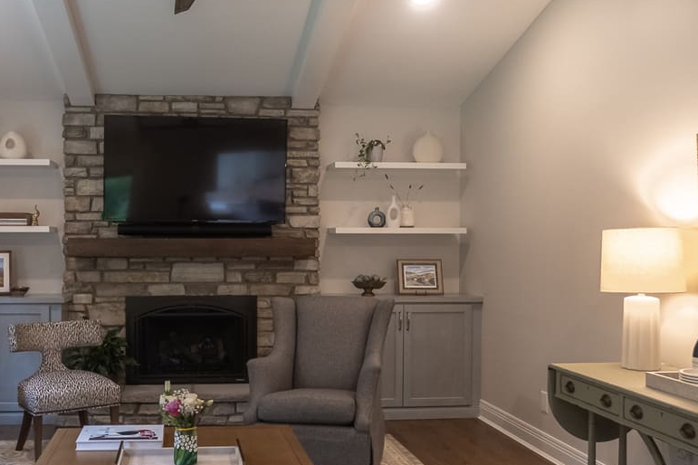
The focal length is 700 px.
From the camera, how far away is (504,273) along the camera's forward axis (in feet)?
16.5

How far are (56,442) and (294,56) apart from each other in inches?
123

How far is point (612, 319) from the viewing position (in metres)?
3.87

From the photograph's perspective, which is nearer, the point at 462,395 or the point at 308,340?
the point at 308,340

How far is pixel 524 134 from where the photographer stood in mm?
4834

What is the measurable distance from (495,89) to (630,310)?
7.72 ft

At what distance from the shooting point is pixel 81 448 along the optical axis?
2.64 meters

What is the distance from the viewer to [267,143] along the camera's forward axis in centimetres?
521

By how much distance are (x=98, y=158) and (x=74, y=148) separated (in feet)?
0.62

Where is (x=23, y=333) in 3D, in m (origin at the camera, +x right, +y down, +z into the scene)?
(-1.99, 0.62, 4.06)

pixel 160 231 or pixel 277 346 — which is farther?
pixel 160 231

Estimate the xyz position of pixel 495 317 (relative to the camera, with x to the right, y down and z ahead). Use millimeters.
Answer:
(1009, 610, 5140)

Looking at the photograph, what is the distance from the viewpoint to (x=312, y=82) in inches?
201

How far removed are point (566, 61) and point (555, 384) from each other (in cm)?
196

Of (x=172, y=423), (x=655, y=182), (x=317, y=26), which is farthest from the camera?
(x=317, y=26)

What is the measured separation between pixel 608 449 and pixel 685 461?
555 mm

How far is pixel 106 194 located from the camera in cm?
495

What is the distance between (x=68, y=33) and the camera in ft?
13.9

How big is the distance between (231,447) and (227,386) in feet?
7.69

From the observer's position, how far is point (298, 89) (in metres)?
5.19

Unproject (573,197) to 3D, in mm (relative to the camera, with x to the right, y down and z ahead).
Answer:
(1245, -186, 4223)

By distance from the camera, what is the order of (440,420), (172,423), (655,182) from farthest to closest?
(440,420)
(655,182)
(172,423)

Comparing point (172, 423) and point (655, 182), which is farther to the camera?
point (655, 182)
